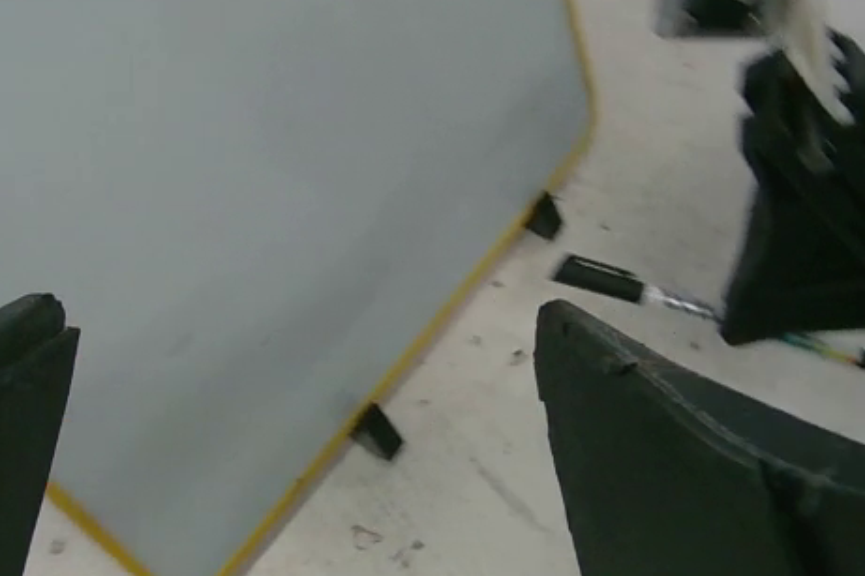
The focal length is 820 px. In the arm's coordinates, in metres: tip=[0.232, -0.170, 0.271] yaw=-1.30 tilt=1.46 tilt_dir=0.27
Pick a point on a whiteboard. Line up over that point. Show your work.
Whiteboard: at (173, 85)
Going straight down, the gripper lands at: (293, 574)
Offset right in the picture ≈ -0.047 m
Offset up in the picture ≈ 0.126 m
Picture right, in the arm's axes = (cos(yaw), sin(yaw)) = (cos(-1.30), sin(-1.30)) = (0.267, -0.964)
Picture up, in the arm's axes = (-sin(yaw), cos(yaw)) = (0.964, 0.267)
Move = offset right × picture right + offset up × picture up = -0.047 × (0.267, -0.964) + 0.126 × (0.964, 0.267) = (0.109, 0.079) m
Goal = tip + move = (0.232, -0.170) + (0.109, 0.079) = (0.341, -0.091) m
Distance to move = √(0.109² + 0.079²) = 0.135 m
Lined up already (within 0.02 m)? 0.135 ≥ 0.02, so no
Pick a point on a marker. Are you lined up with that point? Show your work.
Marker: at (591, 276)
Going straight down, the gripper lands at: (293, 574)
Offset right in the picture ≈ 0.159 m
Offset up in the picture ≈ 0.155 m
Picture right, in the arm's axes = (cos(yaw), sin(yaw)) = (cos(-1.30), sin(-1.30)) = (0.267, -0.964)
Picture up, in the arm's axes = (-sin(yaw), cos(yaw)) = (0.964, 0.267)
Move = offset right × picture right + offset up × picture up = 0.159 × (0.267, -0.964) + 0.155 × (0.964, 0.267) = (0.192, -0.112) m
Goal = tip + move = (0.232, -0.170) + (0.192, -0.112) = (0.424, -0.282) m
Distance to move = √(0.192² + (-0.112)²) = 0.222 m
Lined up (within 0.02 m)? 0.222 ≥ 0.02, so no
